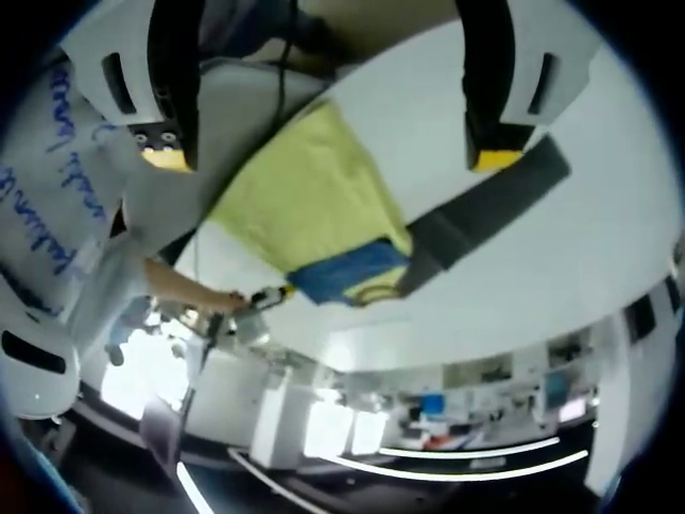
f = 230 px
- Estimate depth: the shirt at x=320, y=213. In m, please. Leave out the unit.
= 0.381
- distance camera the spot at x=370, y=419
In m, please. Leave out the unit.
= 4.947
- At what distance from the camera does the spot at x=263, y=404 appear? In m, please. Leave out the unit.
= 4.048
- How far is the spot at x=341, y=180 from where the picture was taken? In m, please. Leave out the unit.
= 0.314
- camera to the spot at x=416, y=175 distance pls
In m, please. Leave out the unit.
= 0.290
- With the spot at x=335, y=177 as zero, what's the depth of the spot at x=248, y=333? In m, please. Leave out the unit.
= 0.126
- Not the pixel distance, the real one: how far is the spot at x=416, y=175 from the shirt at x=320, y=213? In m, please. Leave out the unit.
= 0.172
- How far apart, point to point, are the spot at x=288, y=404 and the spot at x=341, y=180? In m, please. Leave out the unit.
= 4.683
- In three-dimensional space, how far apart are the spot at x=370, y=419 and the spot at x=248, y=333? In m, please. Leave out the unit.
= 6.110
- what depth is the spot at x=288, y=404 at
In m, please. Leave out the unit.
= 3.864
